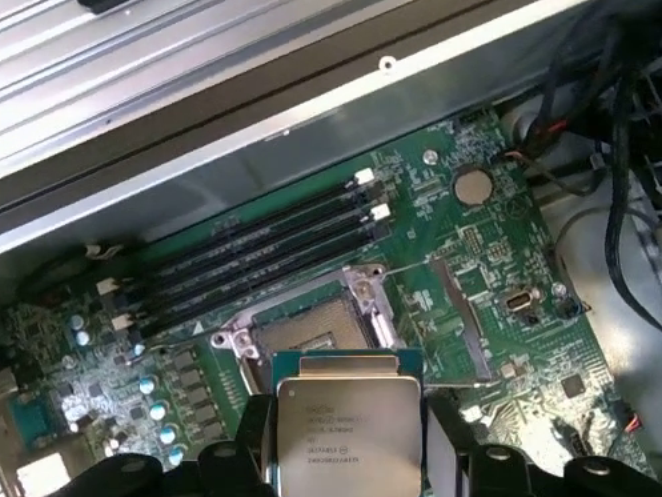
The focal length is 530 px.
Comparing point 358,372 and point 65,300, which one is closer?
point 358,372

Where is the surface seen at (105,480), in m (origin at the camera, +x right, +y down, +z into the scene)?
(-0.041, 0.042, 0.093)

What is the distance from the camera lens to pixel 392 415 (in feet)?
0.461

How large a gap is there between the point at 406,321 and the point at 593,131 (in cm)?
15.1

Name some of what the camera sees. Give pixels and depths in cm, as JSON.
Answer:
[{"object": "dark square socket", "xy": [309, 319], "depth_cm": 28.6}, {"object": "cpu", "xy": [346, 441], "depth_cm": 13.9}, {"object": "green motherboard", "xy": [444, 243], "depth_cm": 29.6}]

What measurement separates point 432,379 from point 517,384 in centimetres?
4.7

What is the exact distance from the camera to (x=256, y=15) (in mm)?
321

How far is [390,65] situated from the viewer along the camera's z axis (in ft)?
0.469

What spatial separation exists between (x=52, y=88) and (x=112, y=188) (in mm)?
226

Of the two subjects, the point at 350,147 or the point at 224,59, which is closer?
the point at 350,147

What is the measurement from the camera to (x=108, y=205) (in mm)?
140

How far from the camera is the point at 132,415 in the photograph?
0.289 m

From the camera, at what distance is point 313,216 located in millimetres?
290

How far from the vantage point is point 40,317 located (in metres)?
0.290

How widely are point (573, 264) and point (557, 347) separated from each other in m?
0.050

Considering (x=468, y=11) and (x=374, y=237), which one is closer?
(x=468, y=11)

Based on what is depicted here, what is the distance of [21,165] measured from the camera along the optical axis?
0.314 metres

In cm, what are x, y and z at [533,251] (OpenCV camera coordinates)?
(11.3, 0.1, 29.7)
